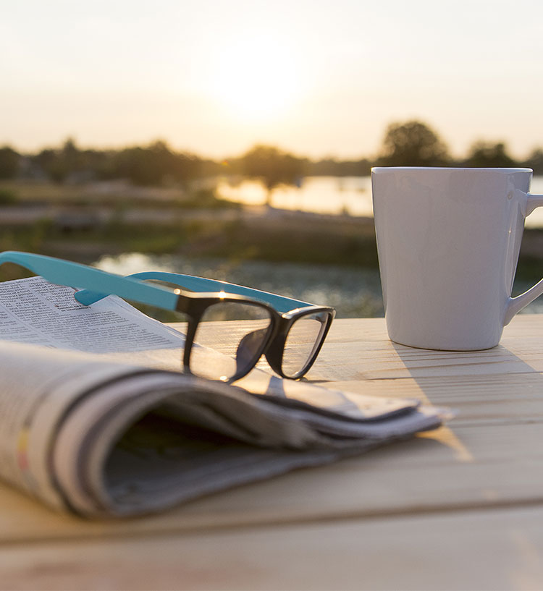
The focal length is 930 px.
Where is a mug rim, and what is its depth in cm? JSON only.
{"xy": [449, 168], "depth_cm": 54.2}
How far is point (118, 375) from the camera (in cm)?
36.2
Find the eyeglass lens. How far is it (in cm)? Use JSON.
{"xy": [229, 339], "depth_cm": 52.4}
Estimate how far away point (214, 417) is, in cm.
37.4
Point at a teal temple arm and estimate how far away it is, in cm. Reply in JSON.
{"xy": [200, 286], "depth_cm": 55.3}
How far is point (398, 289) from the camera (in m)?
0.584
